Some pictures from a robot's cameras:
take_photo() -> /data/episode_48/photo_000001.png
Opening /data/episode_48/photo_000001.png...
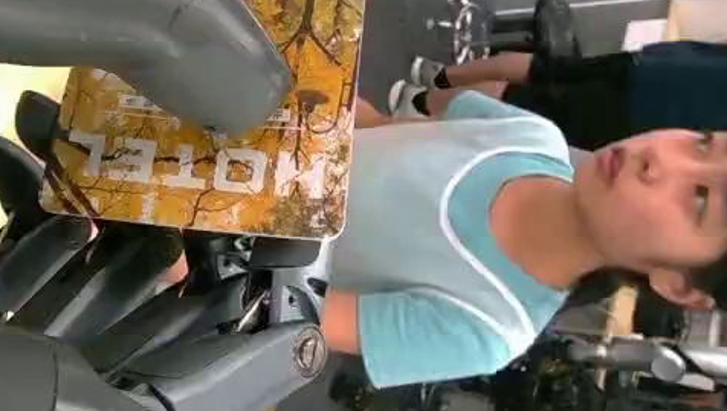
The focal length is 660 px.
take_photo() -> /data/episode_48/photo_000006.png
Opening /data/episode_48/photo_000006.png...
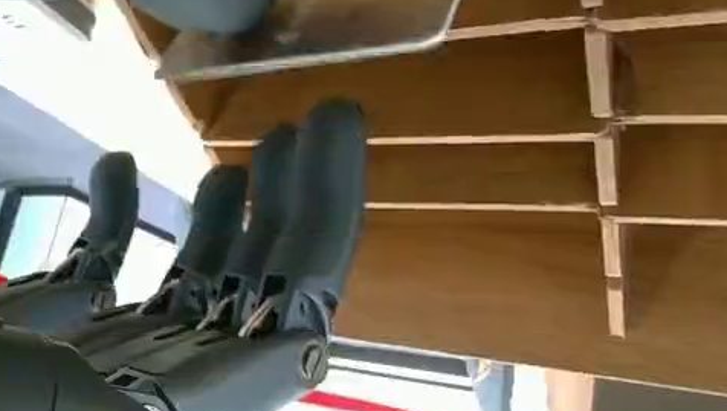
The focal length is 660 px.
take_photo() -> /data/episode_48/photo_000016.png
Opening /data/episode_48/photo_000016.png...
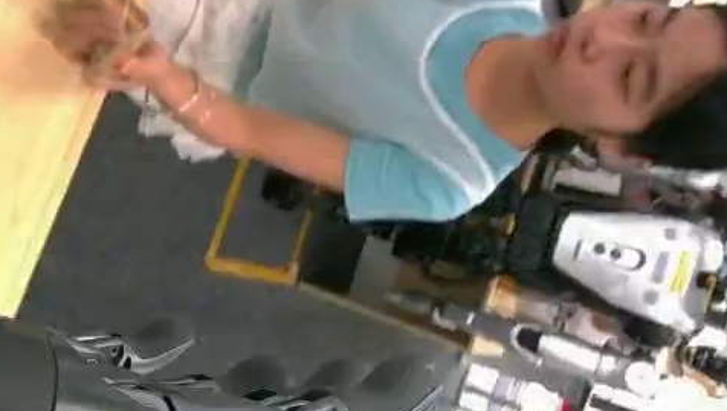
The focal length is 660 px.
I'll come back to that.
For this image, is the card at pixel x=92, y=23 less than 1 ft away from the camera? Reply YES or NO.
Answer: NO.
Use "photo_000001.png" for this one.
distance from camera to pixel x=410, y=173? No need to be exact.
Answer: Approx. 3 ft.
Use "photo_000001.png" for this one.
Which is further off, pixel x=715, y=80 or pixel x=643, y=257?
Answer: Pixel x=715, y=80.
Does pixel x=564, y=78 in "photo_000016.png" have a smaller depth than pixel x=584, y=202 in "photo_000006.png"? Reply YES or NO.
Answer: NO.
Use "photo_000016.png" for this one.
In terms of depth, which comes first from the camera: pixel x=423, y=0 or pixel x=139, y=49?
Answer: Pixel x=139, y=49.
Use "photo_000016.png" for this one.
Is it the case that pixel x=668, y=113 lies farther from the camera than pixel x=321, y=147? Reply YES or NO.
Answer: NO.
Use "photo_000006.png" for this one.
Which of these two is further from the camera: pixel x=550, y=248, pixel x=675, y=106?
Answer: Pixel x=550, y=248.
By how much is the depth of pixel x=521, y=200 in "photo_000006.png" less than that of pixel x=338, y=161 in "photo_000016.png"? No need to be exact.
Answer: 2 ft.
